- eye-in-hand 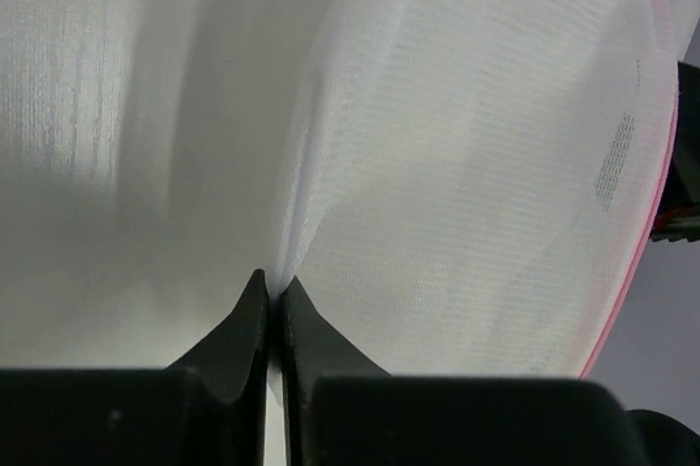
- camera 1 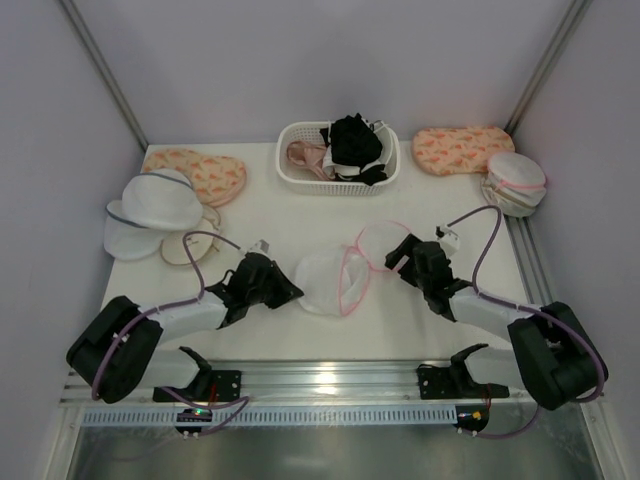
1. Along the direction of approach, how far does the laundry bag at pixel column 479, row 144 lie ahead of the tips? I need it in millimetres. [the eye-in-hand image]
61 mm more.
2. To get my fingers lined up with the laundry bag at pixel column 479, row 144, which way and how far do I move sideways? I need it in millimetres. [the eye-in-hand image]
Roughly 76 mm to the right.
